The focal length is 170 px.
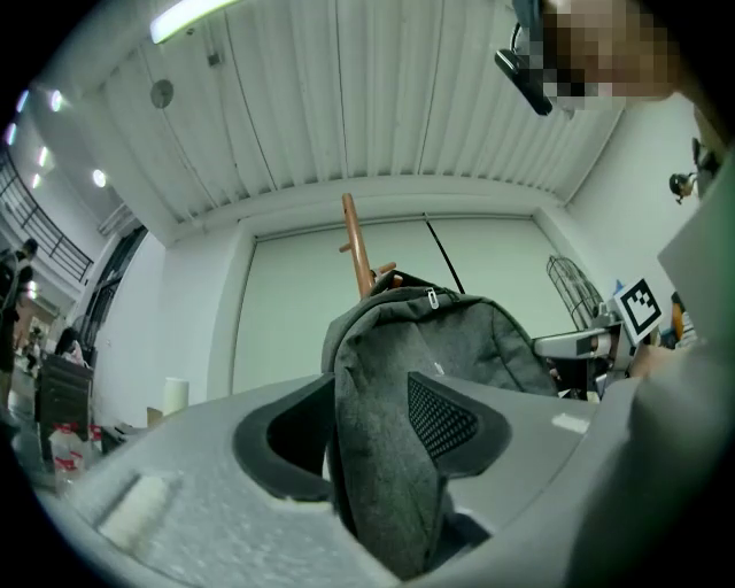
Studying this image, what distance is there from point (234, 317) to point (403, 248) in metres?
1.437

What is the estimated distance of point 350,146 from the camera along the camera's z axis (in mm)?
1233

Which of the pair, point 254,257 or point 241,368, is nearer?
point 241,368

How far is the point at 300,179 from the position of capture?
4.623ft

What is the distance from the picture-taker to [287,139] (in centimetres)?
106.0

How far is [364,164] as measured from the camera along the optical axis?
1.412 m

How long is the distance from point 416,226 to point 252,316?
63.32 inches

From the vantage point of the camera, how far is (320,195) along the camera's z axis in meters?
1.435

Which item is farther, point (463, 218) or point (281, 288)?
point (463, 218)

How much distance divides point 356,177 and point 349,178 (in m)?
0.070

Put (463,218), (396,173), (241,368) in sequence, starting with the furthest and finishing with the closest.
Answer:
1. (463,218)
2. (396,173)
3. (241,368)

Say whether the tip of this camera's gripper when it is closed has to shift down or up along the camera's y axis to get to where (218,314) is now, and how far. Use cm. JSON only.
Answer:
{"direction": "down", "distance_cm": 8.5}

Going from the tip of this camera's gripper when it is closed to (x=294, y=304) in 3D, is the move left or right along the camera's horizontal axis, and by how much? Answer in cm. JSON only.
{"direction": "left", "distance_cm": 53.2}

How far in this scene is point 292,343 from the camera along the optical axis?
1.030m

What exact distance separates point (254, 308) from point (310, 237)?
792mm

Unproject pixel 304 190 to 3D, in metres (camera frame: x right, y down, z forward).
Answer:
(-0.601, -0.975, 1.440)

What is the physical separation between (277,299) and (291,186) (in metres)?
1.116

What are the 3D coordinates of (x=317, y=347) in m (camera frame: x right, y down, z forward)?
(-0.316, 0.334, 1.021)

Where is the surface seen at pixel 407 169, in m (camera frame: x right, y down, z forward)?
(0.381, -1.238, 1.495)

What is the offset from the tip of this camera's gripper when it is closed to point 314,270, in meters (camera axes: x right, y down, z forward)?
(-0.438, -0.234, 1.211)

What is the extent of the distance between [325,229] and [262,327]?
3.369ft

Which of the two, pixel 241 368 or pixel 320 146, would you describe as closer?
pixel 241 368

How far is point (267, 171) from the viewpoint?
1246mm

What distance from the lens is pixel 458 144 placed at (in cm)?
125.2

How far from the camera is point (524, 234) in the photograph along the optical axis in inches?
63.84

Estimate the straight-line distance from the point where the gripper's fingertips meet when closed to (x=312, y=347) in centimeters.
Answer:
101.6

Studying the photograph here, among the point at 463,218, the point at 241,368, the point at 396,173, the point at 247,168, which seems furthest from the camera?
the point at 463,218
